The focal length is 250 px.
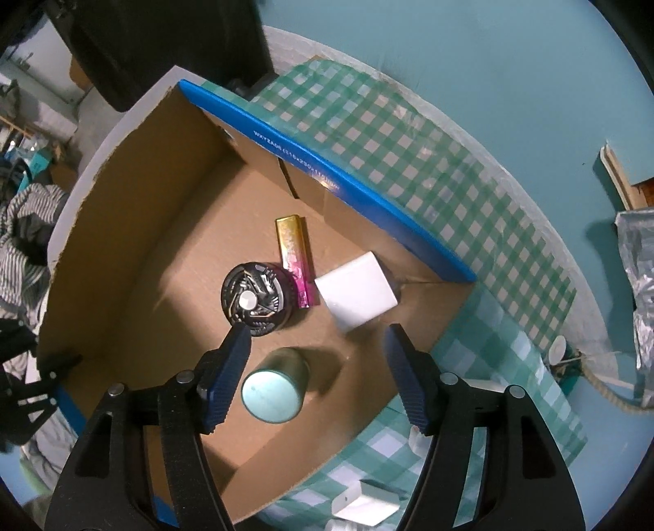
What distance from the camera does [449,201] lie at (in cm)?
53.2

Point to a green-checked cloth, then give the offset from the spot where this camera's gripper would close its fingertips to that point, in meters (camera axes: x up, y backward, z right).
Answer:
[409, 155], offset (0.310, -0.434, 0.232)

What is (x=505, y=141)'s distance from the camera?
0.421 metres

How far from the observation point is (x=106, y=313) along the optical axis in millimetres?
200

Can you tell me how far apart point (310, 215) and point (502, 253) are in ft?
1.914

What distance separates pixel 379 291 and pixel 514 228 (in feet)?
1.970

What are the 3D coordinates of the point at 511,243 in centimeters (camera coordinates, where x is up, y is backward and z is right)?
(5.6, -52.6, 52.1)

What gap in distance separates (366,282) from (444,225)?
17.56 inches

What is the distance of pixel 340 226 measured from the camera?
0.193 metres

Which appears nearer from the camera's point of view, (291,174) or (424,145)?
(291,174)

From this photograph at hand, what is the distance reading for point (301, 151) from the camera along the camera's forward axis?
11.2 cm

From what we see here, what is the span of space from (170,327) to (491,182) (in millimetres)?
732

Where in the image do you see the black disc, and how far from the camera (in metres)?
(256, 298), 0.181 metres

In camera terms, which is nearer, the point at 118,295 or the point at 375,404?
the point at 375,404

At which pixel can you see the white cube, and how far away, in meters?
[357,290], 0.187 meters

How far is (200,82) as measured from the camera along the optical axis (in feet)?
0.799

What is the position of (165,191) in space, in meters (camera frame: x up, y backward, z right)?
(0.066, -0.192, -0.136)

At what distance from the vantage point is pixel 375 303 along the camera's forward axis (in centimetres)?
18.5

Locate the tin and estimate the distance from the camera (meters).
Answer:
[274,388], 0.148 meters

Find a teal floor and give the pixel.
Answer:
[491,61]

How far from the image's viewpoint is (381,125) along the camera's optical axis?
57.7 cm

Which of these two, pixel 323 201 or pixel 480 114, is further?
pixel 480 114

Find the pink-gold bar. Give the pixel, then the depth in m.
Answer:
(295,262), 0.206 m
